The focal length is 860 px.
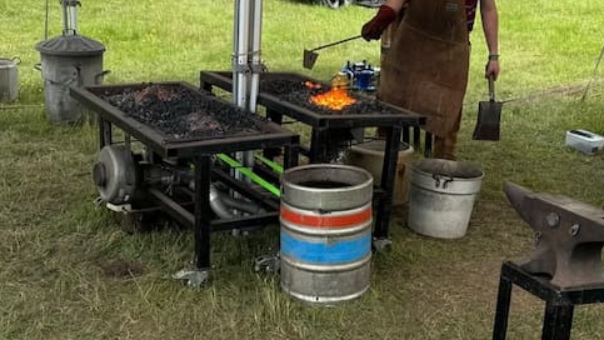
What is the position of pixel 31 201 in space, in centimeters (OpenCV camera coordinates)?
(-163, 20, 529)

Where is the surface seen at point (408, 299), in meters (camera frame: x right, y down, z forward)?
(0.52, 0.63, 4.14)

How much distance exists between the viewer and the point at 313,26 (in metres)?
11.7

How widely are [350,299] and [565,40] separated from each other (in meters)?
8.69

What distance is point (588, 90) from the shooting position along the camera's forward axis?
29.1 ft

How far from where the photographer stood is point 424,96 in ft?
18.1

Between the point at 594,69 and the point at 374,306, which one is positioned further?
the point at 594,69

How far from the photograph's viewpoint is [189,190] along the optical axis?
4.86 m

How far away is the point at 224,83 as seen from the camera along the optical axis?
5.14 metres

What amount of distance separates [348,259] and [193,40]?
7.16 meters

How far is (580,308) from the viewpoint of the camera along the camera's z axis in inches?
157

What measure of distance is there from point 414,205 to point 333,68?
16.5 feet

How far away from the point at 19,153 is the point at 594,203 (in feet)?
13.2

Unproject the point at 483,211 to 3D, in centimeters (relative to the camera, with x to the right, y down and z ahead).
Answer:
(116, 27, 541)

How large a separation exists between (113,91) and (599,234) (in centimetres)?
322

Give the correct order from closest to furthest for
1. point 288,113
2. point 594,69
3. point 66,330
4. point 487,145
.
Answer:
point 66,330
point 288,113
point 487,145
point 594,69

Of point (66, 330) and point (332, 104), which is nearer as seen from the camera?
point (66, 330)

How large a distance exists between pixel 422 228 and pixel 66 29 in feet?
12.3

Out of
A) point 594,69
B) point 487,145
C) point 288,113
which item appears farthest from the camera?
point 594,69

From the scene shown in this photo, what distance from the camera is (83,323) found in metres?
3.82

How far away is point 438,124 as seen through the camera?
18.1ft

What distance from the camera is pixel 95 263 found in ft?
14.6

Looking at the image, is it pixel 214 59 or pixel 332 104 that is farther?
pixel 214 59
